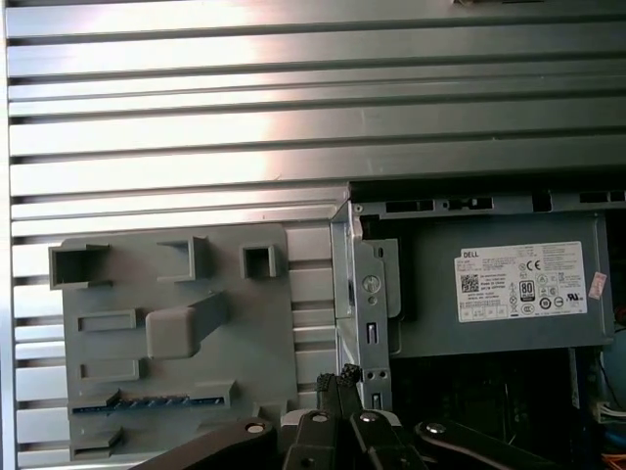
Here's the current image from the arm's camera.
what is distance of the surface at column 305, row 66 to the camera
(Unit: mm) Approx. 390 millimetres
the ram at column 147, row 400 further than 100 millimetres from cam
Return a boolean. True
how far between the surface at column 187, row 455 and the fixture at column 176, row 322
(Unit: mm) Approx. 152 millimetres
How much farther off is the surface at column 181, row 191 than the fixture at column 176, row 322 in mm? Approx. 148 millimetres
